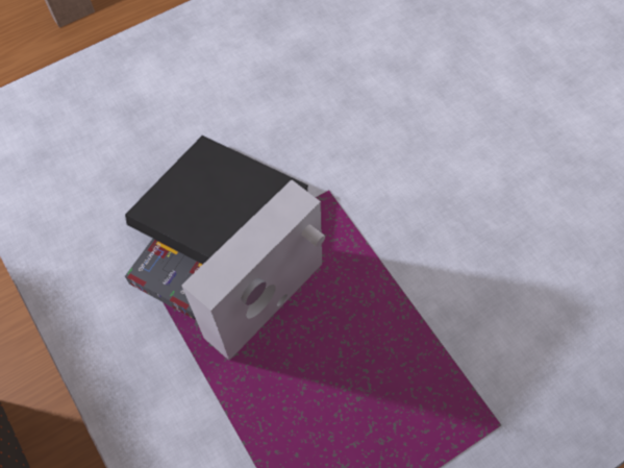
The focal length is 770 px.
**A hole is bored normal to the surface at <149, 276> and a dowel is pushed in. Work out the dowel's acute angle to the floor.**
Roughly 90°

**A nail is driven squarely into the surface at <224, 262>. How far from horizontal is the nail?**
Roughly 90°

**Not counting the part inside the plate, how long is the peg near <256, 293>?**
Roughly 0.7 centimeters

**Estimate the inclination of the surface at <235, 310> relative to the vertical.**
Roughly 0°

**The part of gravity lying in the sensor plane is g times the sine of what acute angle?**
Roughly 28°

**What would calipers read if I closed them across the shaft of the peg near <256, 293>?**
Roughly 3.1 centimeters

